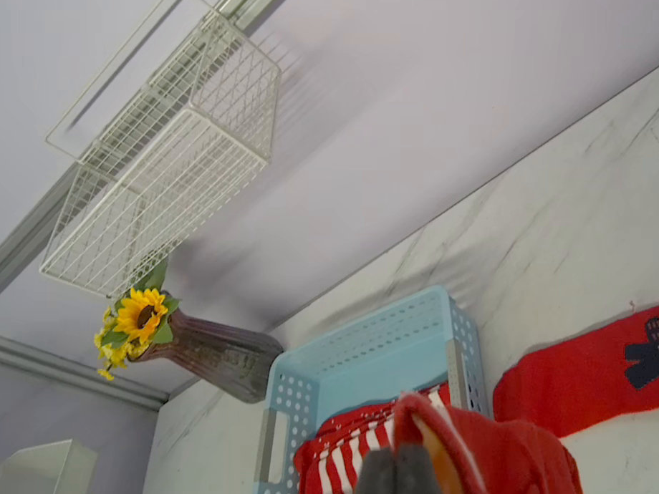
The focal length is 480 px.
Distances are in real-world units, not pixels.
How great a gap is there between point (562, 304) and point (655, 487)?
17.8cm

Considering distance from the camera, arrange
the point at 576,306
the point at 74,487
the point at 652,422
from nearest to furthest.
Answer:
the point at 652,422 → the point at 576,306 → the point at 74,487

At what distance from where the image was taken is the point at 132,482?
99.4cm

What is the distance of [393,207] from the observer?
0.717 m

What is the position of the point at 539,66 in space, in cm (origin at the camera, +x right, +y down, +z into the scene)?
(26.0, -20.7, 55.0)

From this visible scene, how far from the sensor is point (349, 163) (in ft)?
2.172

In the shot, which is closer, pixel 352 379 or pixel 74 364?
pixel 352 379

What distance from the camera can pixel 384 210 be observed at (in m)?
0.721

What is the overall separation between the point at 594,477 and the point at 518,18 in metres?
0.445

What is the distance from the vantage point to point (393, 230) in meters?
0.752

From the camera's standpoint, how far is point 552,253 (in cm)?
54.3

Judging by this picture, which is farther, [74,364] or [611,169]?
[74,364]

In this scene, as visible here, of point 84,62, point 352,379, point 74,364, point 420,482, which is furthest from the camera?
point 74,364

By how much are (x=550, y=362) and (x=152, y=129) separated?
19.97 inches

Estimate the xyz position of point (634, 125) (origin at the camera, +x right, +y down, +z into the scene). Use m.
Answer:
(0.367, -0.136, 0.528)

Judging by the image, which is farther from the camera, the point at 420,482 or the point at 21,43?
the point at 21,43

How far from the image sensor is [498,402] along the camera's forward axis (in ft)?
1.693

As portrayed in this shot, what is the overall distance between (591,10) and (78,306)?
2.864 ft

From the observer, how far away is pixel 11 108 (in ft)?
1.935

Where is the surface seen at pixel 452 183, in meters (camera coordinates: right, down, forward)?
(0.181, -0.087, 0.681)

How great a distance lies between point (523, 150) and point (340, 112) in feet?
0.853

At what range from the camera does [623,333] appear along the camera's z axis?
441 mm

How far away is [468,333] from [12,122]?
576 mm
